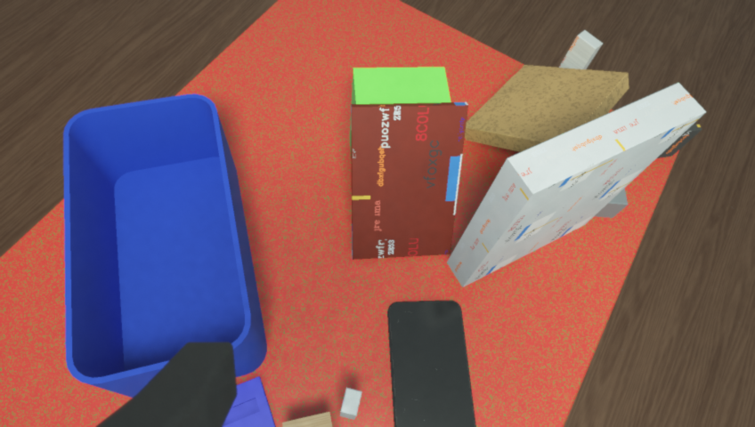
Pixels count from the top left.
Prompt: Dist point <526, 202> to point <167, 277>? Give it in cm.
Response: 35.5

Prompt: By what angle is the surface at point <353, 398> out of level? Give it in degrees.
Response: 0

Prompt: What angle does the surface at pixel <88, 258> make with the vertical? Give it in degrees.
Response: 0

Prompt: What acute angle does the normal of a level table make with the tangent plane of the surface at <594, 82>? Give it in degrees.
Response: 56

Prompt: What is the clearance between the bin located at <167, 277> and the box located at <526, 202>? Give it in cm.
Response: 19.8

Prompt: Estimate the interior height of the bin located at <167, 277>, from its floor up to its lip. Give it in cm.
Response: 10.4

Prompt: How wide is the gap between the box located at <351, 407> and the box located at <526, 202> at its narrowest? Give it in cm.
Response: 15.3

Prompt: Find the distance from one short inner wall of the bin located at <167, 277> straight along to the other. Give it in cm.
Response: 23.9

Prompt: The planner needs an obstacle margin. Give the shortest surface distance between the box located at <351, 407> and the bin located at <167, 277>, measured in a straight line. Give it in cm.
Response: 8.3

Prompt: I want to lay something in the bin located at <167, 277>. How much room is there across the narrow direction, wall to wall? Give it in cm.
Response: 12.4

